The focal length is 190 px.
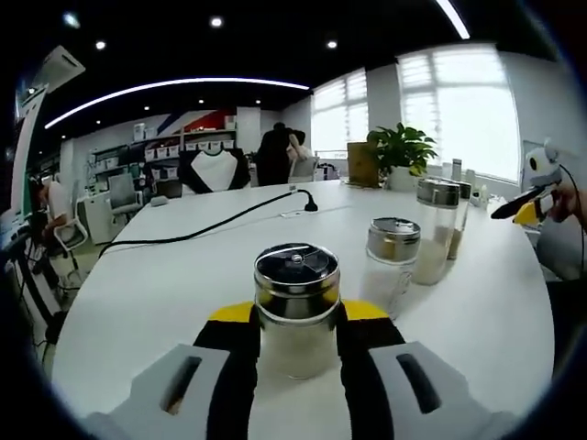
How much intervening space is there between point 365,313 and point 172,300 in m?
0.20

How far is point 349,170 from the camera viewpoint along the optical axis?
105.9 cm

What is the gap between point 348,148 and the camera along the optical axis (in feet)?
3.41

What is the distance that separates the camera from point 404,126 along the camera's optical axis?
7.198ft

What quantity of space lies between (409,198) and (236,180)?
0.97 meters

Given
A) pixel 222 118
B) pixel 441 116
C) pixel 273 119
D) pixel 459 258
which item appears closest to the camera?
pixel 459 258

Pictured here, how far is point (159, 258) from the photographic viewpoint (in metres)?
0.25

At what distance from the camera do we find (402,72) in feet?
6.32

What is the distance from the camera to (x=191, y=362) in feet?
0.16

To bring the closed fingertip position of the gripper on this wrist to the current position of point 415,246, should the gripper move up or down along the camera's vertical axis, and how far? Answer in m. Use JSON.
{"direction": "up", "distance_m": 0.029}

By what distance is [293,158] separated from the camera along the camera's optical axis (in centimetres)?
238.2

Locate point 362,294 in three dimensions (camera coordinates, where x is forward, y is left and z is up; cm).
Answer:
(15.4, -5.5, -6.8)

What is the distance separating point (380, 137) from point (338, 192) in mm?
396

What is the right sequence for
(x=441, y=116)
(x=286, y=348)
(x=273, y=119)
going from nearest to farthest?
(x=286, y=348) → (x=441, y=116) → (x=273, y=119)

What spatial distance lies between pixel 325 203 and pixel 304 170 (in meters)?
1.93

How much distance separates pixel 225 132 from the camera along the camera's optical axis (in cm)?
432.1

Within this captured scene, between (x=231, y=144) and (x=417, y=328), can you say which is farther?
(x=231, y=144)

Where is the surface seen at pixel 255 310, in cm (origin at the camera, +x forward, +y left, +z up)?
(9.5, 2.4, -5.1)

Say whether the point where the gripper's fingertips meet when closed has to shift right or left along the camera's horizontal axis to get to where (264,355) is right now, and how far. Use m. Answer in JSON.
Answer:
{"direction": "left", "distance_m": 0.024}

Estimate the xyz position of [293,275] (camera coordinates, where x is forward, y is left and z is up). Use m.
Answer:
(0.081, 0.003, -0.025)

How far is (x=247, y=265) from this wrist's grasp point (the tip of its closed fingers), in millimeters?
146

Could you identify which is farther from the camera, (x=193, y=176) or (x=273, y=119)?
(x=273, y=119)

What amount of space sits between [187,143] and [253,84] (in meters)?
2.18

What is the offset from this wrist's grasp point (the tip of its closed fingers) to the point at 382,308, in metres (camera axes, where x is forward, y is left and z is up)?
(0.016, -0.072, -0.026)

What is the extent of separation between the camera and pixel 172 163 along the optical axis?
3.81 metres

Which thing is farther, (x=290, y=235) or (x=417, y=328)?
(x=290, y=235)

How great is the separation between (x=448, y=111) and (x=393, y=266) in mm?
2653
